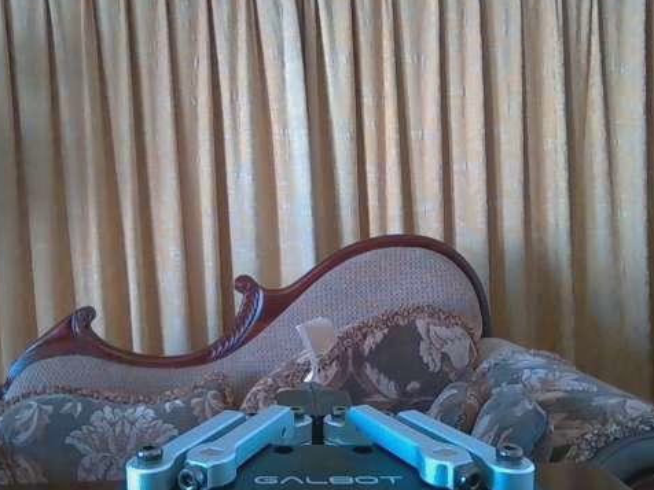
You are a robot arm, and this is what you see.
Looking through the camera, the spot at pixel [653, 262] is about 2.4 metres away.
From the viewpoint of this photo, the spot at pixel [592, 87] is 2.4 metres away.
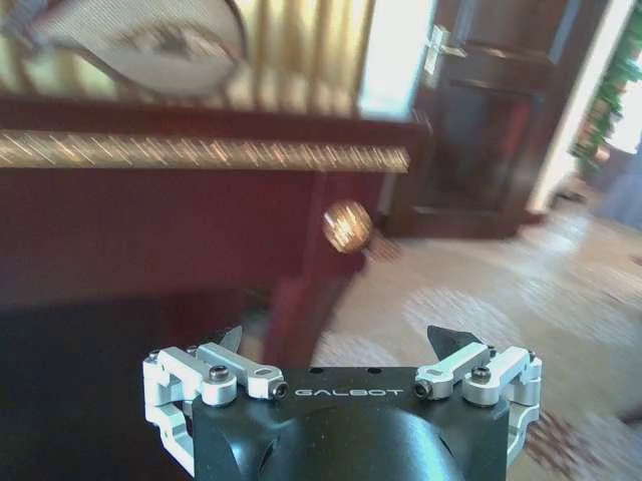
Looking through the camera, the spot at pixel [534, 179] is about 2.1 metres away.
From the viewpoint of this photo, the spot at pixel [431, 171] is 2.0 metres away.
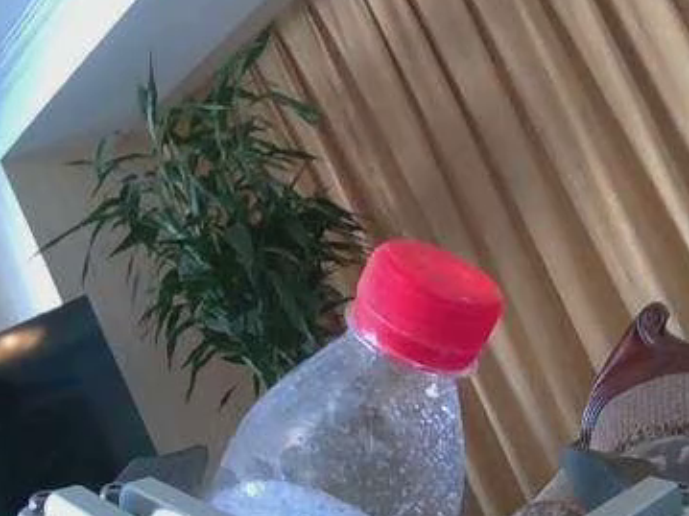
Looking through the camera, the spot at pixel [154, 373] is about 2.9 metres away.
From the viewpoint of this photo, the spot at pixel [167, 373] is 2.9 metres away.
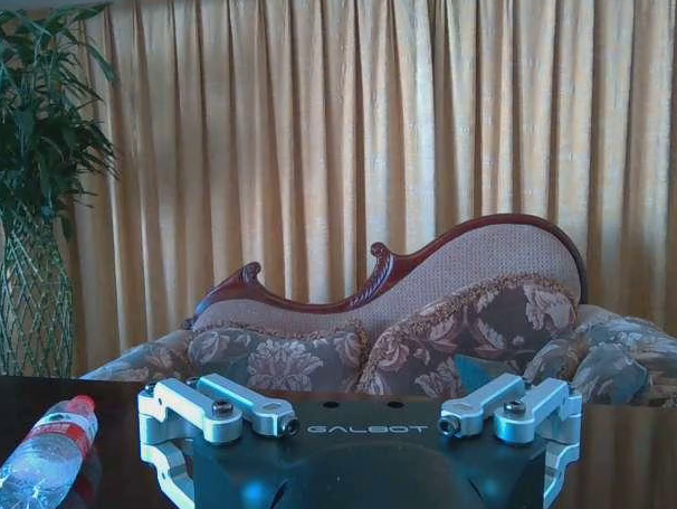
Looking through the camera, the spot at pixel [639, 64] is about 2.1 metres away.
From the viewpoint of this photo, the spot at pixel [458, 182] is 2.3 metres away.
